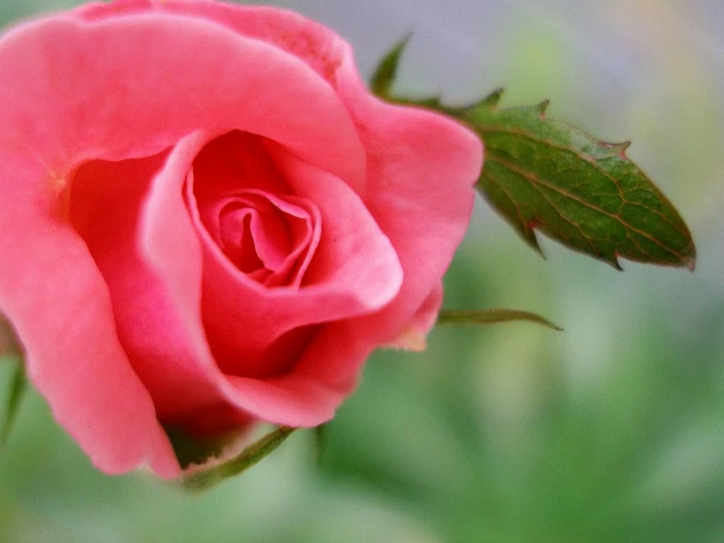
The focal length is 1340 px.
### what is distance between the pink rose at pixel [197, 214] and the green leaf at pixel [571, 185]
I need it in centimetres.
Around 5.2 centimetres.

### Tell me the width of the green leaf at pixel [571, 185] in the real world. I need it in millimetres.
15 millimetres wide.

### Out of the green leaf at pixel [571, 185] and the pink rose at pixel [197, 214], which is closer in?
It looks like the pink rose is nearer.

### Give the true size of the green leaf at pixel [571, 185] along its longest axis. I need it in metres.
close to 0.043 metres

